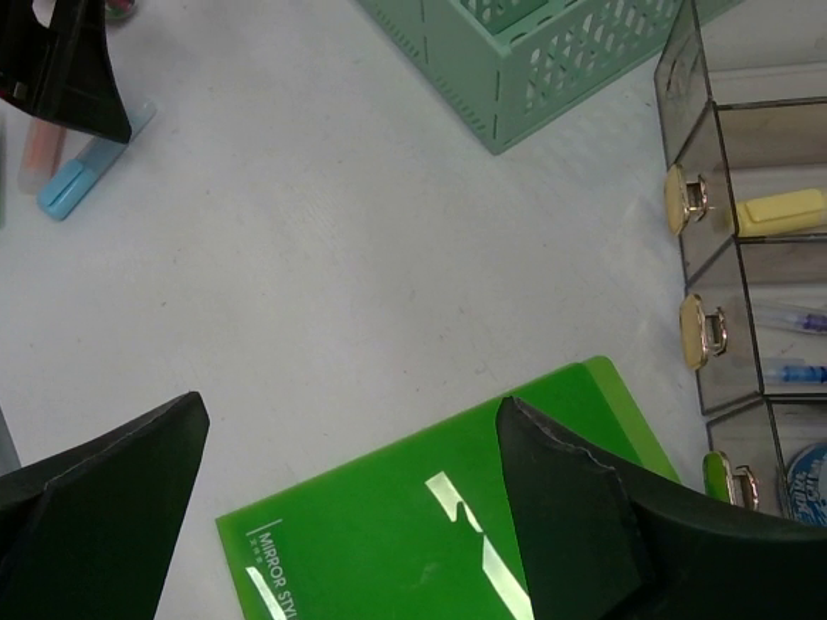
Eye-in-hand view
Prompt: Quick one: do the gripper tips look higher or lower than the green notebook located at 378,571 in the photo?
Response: Higher

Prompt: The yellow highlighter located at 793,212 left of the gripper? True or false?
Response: False

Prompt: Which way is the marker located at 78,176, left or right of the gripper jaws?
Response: Left

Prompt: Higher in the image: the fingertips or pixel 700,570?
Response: The fingertips

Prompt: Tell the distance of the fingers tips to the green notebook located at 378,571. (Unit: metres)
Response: 0.190m

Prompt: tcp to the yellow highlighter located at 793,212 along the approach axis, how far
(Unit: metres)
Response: 0.177m

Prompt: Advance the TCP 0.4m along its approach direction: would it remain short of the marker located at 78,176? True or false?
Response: False

